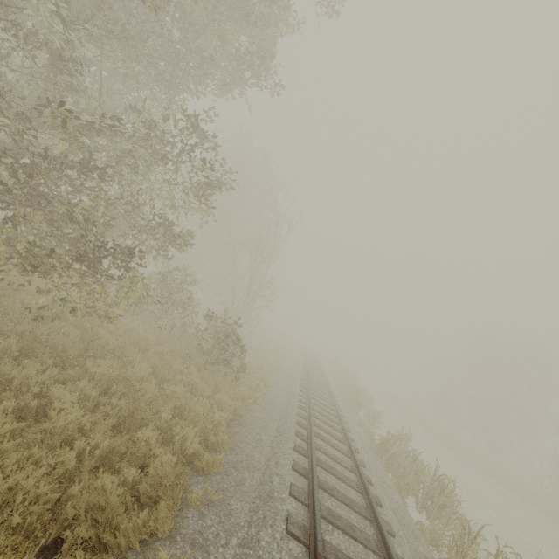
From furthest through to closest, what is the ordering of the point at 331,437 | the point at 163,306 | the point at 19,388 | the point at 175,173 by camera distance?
the point at 163,306, the point at 331,437, the point at 175,173, the point at 19,388

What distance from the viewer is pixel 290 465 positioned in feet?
21.2

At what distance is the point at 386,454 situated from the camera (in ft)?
38.8

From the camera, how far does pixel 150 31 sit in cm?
826

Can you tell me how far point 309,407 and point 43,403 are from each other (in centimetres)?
893

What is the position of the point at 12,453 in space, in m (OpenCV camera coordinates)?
(-3.37, 2.20, 3.53)

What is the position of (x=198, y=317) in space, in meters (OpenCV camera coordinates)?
(-5.51, 2.59, 19.08)

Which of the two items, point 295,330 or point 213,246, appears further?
point 295,330

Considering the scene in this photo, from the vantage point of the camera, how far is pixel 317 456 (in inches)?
307

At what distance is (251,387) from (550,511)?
3173 cm

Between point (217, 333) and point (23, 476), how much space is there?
7.75 metres

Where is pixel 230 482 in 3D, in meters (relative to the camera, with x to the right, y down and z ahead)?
(-0.89, 3.67, 5.05)

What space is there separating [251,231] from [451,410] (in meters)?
34.7

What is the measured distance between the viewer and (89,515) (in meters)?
3.43

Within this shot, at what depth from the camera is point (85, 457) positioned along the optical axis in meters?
4.40

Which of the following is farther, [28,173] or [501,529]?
[501,529]

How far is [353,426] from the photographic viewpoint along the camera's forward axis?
13.8 metres

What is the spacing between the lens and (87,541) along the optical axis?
3496 millimetres

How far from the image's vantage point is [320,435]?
938 cm

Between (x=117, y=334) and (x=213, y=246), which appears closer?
(x=117, y=334)

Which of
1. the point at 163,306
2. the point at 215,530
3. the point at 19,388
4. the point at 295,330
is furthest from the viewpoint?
the point at 295,330

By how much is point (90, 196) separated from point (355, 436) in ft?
42.6
